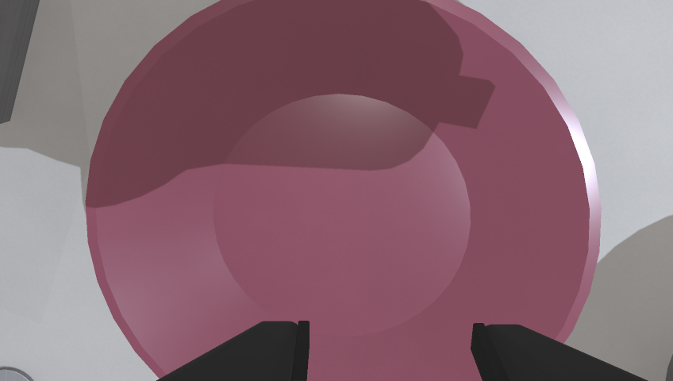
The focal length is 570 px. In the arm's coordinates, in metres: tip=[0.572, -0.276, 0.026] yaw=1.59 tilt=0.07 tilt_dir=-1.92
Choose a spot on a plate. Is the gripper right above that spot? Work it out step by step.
Plate: pixel (341, 188)
Going straight down, the gripper lands at: (384, 192)
Error right in the picture ≈ -0.013 m
Error up in the picture ≈ 0.001 m
Picture right, in the arm's axes = (cos(yaw), sin(yaw)) = (cos(1.59), sin(1.59)) = (-0.019, 1.000)
Picture up, in the arm's axes = (-sin(yaw), cos(yaw)) = (-1.000, -0.019)
Move = error right * picture right + error up * picture up = -0.013 * (-0.019, 1.000) + 0.001 * (-1.000, -0.019) = (-0.001, -0.013) m
Goal = tip + move = (0.572, -0.276) + (-0.001, -0.013) = (0.571, -0.289) m
Length of the move = sqrt((-0.001)^2 + (-0.013)^2) = 0.013 m
Lined up (within 0.02 m)? 0.013 < 0.02, so yes
